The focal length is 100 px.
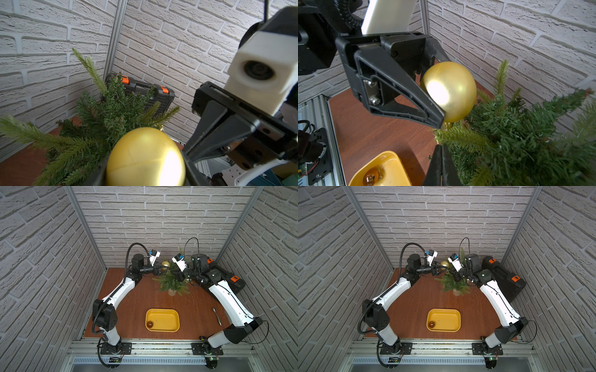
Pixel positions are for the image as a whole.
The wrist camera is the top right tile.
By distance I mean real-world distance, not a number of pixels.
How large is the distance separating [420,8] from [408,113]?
73.7 cm

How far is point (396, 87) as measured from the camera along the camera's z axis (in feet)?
0.293

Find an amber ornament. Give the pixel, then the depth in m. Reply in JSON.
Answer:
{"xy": [370, 176], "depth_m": 0.361}

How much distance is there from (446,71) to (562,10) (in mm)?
389

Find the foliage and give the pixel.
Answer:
[515,137]

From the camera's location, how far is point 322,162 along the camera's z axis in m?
0.407

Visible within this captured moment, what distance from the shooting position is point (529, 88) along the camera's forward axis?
41.6 cm

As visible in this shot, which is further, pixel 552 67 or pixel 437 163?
pixel 552 67

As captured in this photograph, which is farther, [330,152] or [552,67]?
[330,152]

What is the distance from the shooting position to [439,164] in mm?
70

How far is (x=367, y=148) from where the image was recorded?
43.6cm

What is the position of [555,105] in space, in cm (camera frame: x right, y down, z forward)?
(12.2, 1.4, 11.2)

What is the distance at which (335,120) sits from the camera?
0.506 meters

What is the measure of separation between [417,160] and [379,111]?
372 mm

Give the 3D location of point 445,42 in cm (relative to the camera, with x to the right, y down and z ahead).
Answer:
(2.3, -30.6, 69.7)

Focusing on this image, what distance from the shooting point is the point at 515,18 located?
34.8 centimetres

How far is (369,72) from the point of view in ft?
0.305

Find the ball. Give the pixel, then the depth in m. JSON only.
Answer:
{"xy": [452, 90], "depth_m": 0.090}

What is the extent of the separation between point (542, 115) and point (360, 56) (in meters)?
0.189

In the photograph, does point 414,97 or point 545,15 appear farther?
point 545,15
